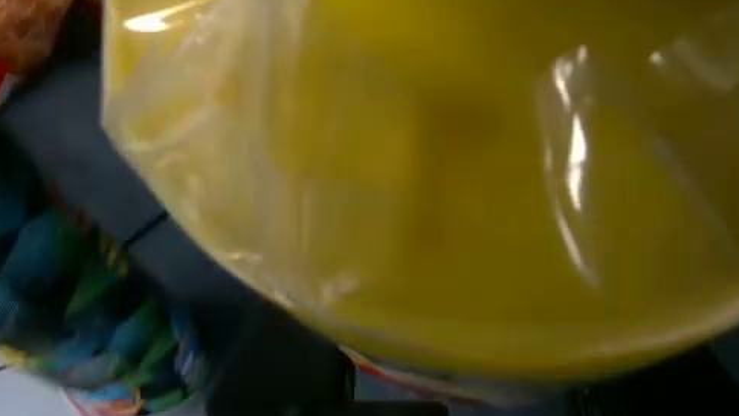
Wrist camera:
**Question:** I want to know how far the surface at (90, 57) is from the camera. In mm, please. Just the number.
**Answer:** 440

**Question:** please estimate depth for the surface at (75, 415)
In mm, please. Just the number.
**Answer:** 307

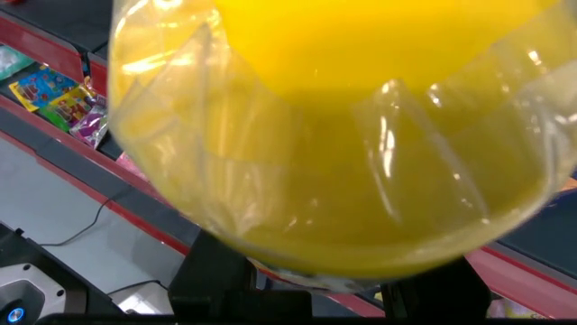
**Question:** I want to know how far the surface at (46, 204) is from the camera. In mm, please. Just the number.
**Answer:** 1171

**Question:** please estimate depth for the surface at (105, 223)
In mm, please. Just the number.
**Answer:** 1140

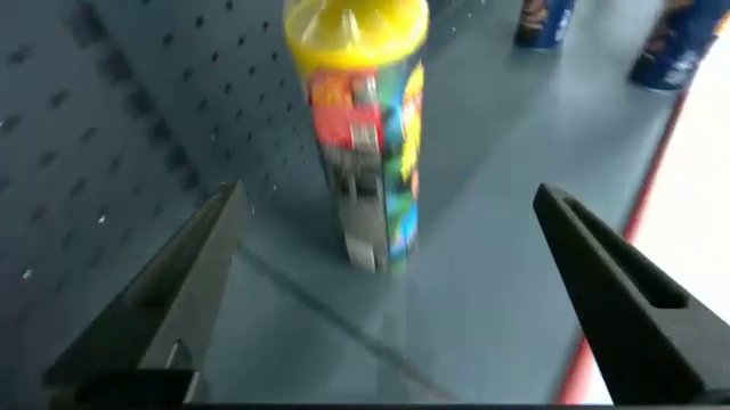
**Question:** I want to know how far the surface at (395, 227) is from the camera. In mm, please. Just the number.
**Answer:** 279

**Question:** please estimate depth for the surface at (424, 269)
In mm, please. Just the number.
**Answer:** 323

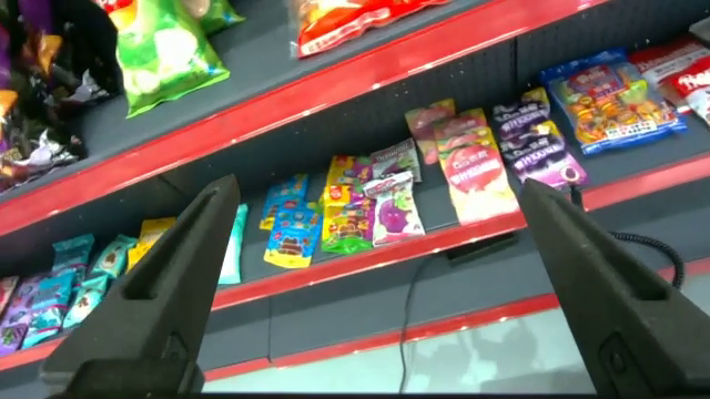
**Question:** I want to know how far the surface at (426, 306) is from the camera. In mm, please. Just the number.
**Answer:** 1022

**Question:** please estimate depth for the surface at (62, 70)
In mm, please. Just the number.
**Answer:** 536

